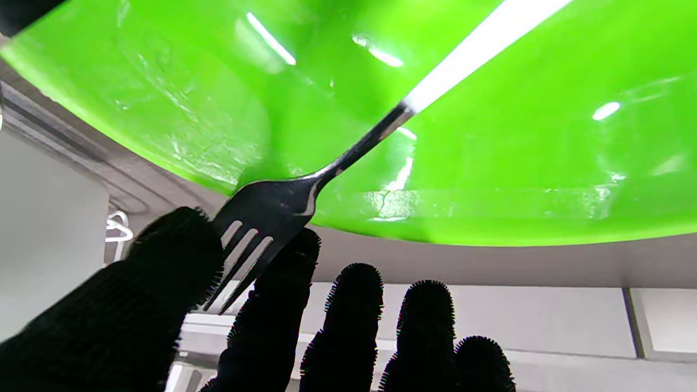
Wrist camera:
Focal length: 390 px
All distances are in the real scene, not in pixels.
Operator: Say how far the spot at (24, 223) is from the spot at (47, 294).
Robot: 3.1 centimeters
Operator: Which is closest to the camera between the spot at (531, 169) and the spot at (507, 288)?
Robot: the spot at (531, 169)
Operator: Please tell me the depth of the spot at (643, 284) as seen from the camera.
Robot: 31.9 centimeters
